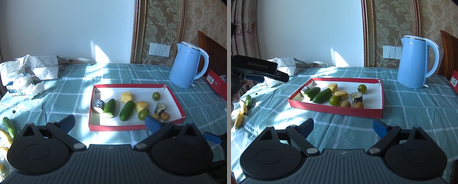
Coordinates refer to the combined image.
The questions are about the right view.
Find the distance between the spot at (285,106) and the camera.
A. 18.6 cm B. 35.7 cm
B
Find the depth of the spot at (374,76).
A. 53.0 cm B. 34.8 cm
A
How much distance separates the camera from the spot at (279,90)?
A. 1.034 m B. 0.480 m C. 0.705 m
B
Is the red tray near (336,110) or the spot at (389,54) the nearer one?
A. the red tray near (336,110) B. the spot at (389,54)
A
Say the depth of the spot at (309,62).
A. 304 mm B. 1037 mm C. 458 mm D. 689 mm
D
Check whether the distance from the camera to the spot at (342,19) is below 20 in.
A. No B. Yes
A
